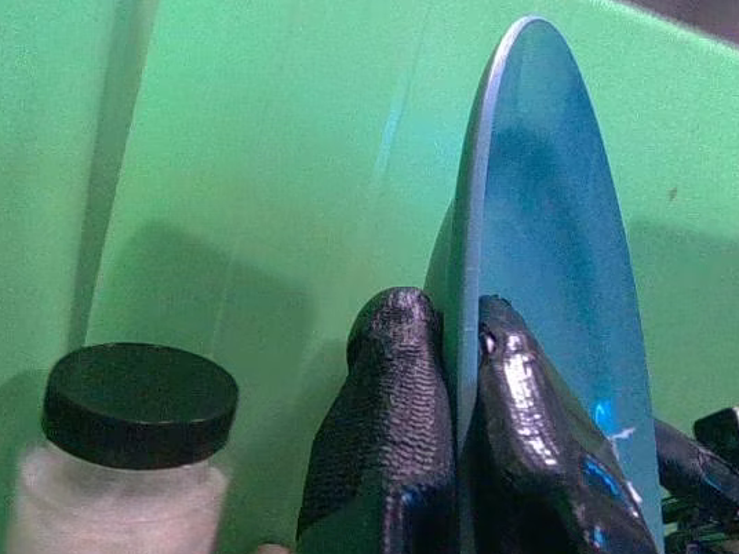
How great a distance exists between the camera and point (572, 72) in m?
0.175

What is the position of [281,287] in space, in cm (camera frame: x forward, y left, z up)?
(39.4, 6.1, -0.7)

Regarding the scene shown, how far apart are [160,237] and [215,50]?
4.93 inches

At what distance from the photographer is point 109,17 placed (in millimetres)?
315

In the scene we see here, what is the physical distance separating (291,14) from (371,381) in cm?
34.4

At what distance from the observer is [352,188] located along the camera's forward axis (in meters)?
0.389

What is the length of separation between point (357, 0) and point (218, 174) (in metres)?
0.146

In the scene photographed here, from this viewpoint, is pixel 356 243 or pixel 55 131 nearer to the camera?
pixel 55 131

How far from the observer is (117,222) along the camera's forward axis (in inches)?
14.33

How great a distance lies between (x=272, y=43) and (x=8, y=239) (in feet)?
0.636

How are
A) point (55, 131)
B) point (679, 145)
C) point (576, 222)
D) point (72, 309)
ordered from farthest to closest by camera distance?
point (679, 145) → point (72, 309) → point (55, 131) → point (576, 222)

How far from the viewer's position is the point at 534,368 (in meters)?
0.069

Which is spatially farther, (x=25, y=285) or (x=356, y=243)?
(x=356, y=243)

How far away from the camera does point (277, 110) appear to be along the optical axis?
368mm

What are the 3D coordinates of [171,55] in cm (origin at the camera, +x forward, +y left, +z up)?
(34.9, 12.3, 13.8)

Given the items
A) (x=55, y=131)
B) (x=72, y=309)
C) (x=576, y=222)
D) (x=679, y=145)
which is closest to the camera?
(x=576, y=222)

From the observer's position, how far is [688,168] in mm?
430

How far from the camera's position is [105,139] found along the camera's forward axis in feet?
1.114

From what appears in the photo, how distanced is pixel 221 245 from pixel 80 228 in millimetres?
85

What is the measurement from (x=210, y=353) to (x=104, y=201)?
121 millimetres

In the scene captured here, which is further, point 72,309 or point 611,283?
point 72,309

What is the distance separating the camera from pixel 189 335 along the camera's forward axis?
1.269ft

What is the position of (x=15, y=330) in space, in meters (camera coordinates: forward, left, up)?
(0.284, 0.175, -0.026)
